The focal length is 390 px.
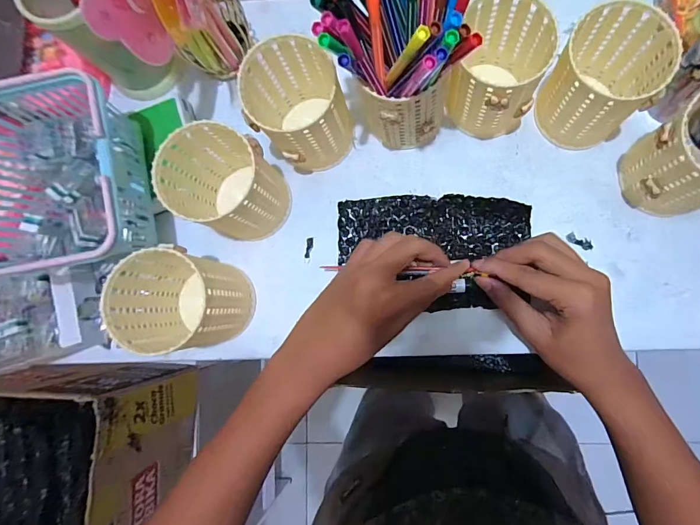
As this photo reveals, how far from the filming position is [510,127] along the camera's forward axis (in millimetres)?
386

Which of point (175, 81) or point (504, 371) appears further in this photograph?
point (504, 371)

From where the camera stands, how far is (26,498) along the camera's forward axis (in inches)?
29.41

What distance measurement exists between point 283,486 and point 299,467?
7.5cm

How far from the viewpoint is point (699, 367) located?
1.337 m

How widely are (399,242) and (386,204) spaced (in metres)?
0.087

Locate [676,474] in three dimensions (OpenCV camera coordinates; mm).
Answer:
(261, 169, 284)

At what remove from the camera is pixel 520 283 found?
309mm

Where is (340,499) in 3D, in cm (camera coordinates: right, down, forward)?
(-1.0, 32.1, 53.7)

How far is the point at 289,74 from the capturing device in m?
0.385

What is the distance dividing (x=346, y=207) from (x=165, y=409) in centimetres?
53.7

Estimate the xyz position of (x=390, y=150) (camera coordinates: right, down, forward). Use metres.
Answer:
(0.045, -0.119, 0.411)

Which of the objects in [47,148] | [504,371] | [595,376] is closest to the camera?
[595,376]

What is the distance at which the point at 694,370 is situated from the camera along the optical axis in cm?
134.9

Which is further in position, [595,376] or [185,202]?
[185,202]

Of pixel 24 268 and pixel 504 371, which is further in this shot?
pixel 504 371

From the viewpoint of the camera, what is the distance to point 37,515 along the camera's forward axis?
0.733 meters

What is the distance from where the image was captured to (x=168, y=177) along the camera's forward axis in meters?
0.357

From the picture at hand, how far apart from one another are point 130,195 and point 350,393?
4.181 feet

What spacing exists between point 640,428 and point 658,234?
18.3 cm

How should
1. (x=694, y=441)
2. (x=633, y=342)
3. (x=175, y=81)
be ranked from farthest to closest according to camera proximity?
1. (x=694, y=441)
2. (x=175, y=81)
3. (x=633, y=342)

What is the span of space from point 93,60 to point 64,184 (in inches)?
5.76

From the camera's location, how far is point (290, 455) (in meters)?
1.438
